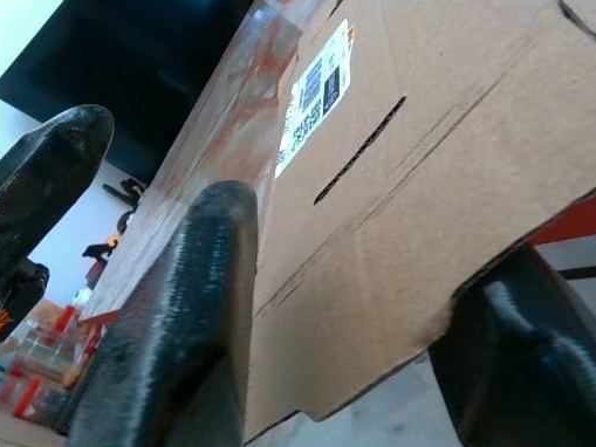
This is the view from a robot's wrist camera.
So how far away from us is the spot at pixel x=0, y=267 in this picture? It's 17.2 cm away.
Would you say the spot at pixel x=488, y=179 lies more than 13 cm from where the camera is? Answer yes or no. No.
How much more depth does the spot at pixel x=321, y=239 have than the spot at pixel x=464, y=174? Something like 4.4 cm.
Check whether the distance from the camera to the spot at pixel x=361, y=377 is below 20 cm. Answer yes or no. Yes.
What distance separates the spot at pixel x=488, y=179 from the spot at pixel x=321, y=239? approx 5.4 cm
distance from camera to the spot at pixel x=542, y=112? Maybe 6.5 cm.
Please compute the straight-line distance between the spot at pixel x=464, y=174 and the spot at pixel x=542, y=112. It's about 1.3 cm.
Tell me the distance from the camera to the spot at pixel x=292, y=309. Roughly 10.8 cm from the viewpoint.
